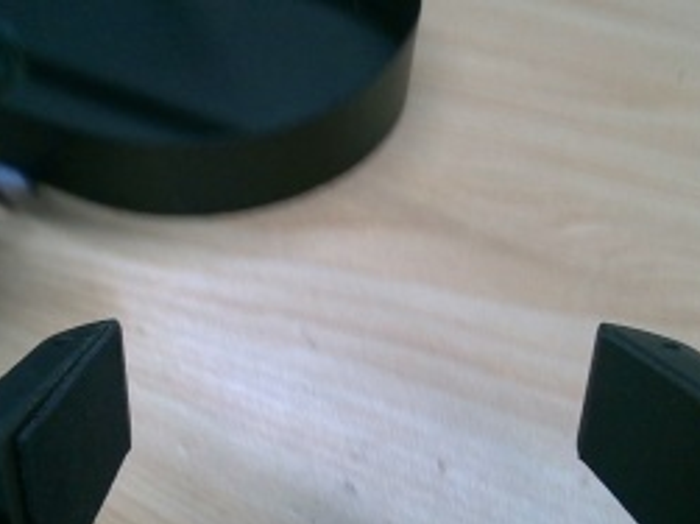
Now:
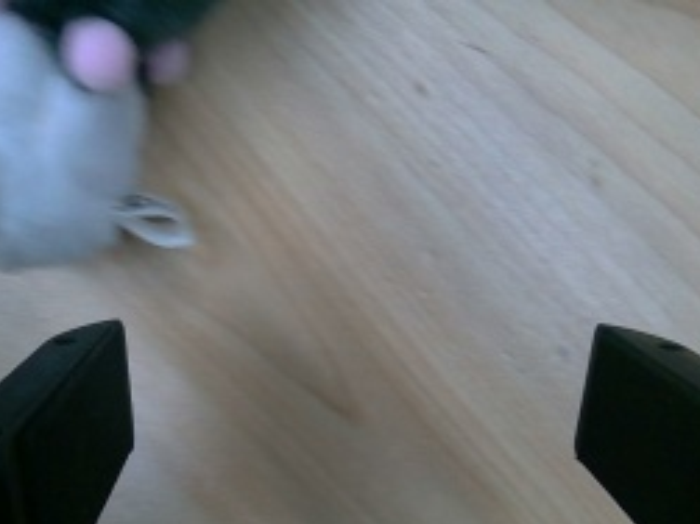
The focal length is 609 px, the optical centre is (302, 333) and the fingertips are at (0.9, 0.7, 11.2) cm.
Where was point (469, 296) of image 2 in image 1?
[231, 468]
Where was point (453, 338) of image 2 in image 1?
[228, 513]
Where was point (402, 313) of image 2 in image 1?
[168, 506]
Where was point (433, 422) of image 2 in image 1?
out of view
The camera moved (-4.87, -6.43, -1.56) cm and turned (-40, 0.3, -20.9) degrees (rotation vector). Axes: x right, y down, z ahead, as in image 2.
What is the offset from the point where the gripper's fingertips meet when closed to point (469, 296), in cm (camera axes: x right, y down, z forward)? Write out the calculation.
Match in image 1: (231, 468)
Lens distortion: small
Without the rotation = (231, 468) rotated by (40, -0.3, 20.9) degrees = (257, -15)
Disparity in y = -15 − 296 = -311 px
Pixels from centre = -15 − 333 = -348 px
Depth = (focal length × move down − pixels from centre × move ahead) / disparity = (609 × (-6.43) − (-348) × (-1.56)) / (-311) = (-3915.87 − 542.88) / (-311) = -4458.75 / (-311) = 14.3 cm
Right of the camera = (x − centre x) × depth / focal length = (469 − 302) × 14.3 / 609 = 3.9 cm
Down from the camera = (y − centre y) × depth / focal length = (296 − 333) × 14.3 / 609 = -0.9 cm
From the fingertips = (right, down, depth) − fingertips = (3.9, -0.9, 14.3) − (0.9, 0.7, 11.2) = (3.0, -1.6, 3.1) cm
Between the fingers? no
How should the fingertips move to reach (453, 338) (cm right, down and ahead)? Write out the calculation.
Match in image 1: (228, 513)
Lens distortion: small
Without the rotation = (228, 513) rotated by (40, -0.3, 20.9) degrees = (240, 34)
Disparity in y = 34 − 338 = -304 px
Pixels from centre = 34 − 333 = -299 px
Depth = (focal length × move down − pixels from centre × move ahead) / disparity = (609 × (-6.43) − (-299) × (-1.56)) / (-304) = (-3915.87 − 466.44) / (-304) = -4382.31 / (-304) = 14.4 cm
Right of the camera = (x − centre x) × depth / focal length = (453 − 302) × 14.4 / 609 = 3.6 cm
Down from the camera = (y − centre y) × depth / focal length = (338 − 333) × 14.4 / 609 = 0.1 cm
From the fingertips = (right, down, depth) − fingertips = (3.6, 0.1, 14.4) − (0.9, 0.7, 11.2) = (2.7, -0.6, 3.2) cm
Between the fingers? no
